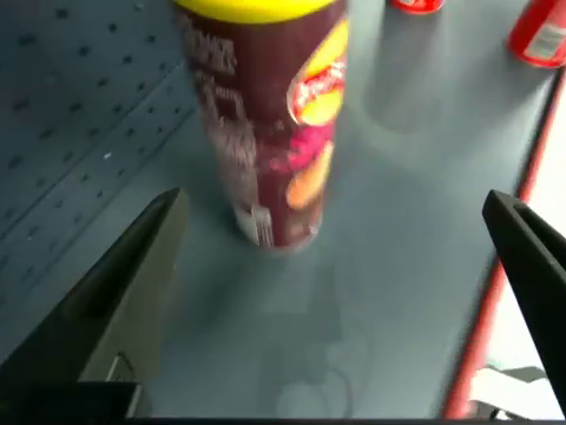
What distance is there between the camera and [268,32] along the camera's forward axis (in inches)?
5.07

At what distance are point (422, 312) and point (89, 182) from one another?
0.258 meters

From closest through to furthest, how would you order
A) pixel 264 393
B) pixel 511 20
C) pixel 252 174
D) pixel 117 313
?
pixel 117 313 < pixel 252 174 < pixel 264 393 < pixel 511 20

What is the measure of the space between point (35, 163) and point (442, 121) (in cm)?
32.1

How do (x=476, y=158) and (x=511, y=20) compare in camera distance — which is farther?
(x=511, y=20)

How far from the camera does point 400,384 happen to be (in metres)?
0.242

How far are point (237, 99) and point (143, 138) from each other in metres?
0.188

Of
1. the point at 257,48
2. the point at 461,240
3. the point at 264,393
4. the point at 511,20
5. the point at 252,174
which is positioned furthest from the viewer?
the point at 511,20

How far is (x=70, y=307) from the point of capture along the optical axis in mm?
81

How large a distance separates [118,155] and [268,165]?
0.536 ft

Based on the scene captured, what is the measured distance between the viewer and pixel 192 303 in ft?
0.910

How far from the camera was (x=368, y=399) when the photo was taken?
0.784 feet

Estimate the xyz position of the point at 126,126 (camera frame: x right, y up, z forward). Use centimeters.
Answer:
(-11.8, 6.4, 30.0)

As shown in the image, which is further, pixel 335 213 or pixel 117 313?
pixel 335 213

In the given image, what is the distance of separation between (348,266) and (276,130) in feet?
0.478

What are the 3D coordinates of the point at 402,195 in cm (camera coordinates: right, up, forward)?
(9.8, 1.4, 31.1)

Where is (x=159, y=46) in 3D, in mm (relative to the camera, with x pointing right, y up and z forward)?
(-92, 124, 296)

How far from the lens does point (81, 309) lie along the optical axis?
8.1 cm

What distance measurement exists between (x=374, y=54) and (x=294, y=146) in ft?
0.875

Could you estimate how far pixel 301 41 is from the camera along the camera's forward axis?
0.135 meters

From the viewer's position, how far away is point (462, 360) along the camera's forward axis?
9.75 inches

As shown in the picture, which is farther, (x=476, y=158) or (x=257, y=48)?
(x=476, y=158)

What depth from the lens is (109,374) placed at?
7.6 centimetres
